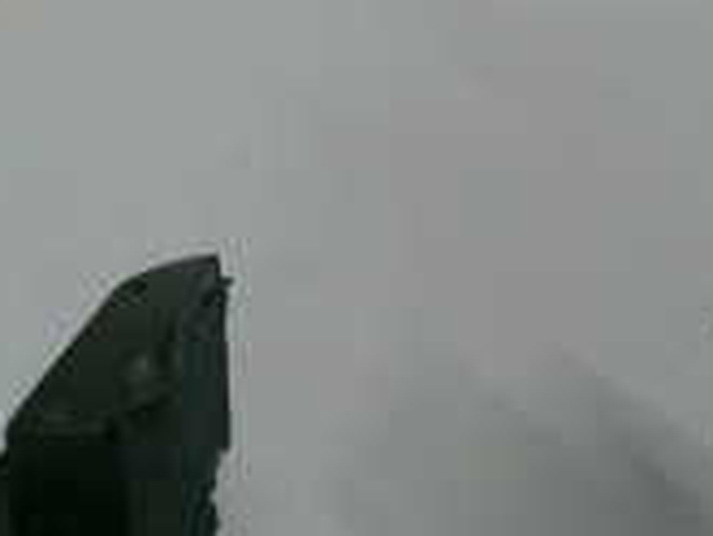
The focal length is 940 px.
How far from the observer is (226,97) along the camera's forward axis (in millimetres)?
159

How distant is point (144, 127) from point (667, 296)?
0.088 metres

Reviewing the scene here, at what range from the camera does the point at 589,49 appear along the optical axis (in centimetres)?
15.6

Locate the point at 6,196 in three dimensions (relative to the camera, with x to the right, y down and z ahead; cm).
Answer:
(-5.6, -1.1, 15.4)

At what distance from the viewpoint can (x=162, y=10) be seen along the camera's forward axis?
6.73 inches

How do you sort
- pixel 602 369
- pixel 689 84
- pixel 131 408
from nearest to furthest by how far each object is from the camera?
pixel 131 408
pixel 602 369
pixel 689 84

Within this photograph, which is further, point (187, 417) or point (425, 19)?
point (425, 19)

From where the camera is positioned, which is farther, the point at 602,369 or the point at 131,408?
the point at 602,369

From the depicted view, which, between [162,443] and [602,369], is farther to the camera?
[602,369]

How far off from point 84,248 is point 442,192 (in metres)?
0.056

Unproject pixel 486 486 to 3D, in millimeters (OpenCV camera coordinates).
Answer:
(17, 29, 123)

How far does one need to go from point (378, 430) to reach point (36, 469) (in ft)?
0.219

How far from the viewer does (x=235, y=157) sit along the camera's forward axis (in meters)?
0.153

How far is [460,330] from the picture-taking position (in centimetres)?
13.4

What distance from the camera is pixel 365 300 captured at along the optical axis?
0.453 ft

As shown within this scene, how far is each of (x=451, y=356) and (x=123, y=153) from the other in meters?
0.065

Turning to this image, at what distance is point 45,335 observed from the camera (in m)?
0.141

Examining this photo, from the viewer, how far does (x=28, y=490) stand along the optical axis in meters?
0.068

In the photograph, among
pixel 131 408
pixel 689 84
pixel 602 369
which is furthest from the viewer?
pixel 689 84

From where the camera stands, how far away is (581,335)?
132 millimetres

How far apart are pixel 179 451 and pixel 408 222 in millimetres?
71

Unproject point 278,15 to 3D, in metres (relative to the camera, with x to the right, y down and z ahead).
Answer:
(-0.014, -0.045, 0.167)

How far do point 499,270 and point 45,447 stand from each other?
0.084m
